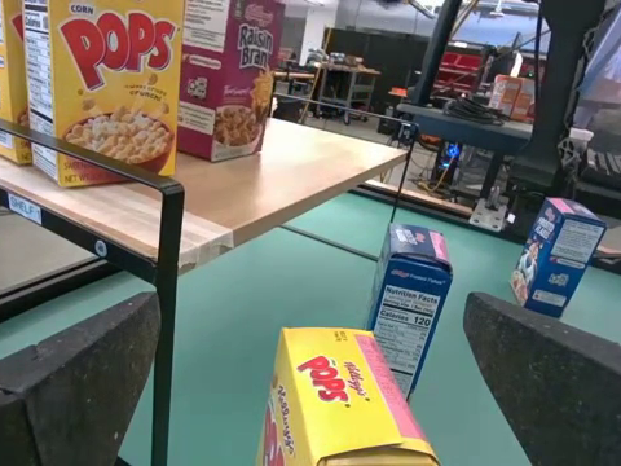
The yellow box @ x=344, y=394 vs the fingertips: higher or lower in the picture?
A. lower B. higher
A

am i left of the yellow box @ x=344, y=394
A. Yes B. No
A

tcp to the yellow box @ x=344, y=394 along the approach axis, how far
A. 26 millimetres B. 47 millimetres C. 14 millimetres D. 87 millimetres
A

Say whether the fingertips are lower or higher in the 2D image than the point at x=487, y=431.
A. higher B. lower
A

